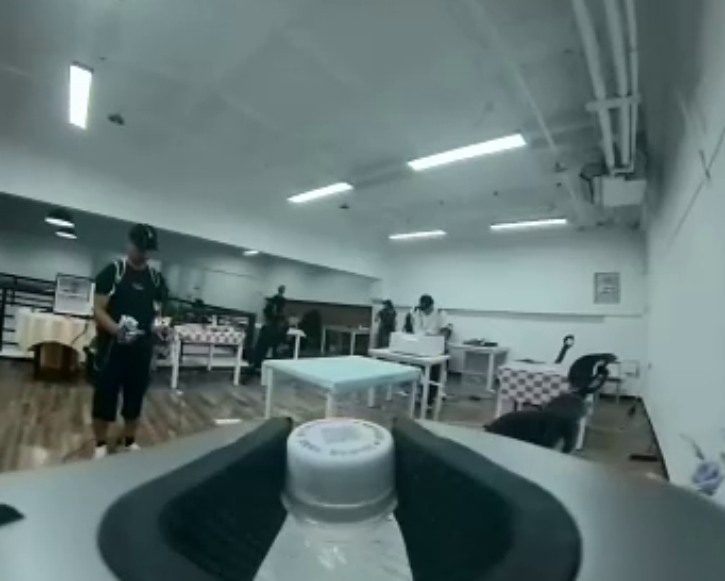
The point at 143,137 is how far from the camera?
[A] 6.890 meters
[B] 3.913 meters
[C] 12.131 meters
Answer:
[B] 3.913 meters
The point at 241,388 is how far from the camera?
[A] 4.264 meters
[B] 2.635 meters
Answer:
[A] 4.264 meters
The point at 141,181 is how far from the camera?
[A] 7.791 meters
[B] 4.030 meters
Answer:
[B] 4.030 meters
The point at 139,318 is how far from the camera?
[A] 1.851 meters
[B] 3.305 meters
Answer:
[A] 1.851 meters
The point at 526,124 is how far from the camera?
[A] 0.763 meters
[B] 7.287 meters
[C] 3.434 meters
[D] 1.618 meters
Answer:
[C] 3.434 meters
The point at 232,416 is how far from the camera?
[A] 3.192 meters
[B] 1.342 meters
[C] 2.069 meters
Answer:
[A] 3.192 meters
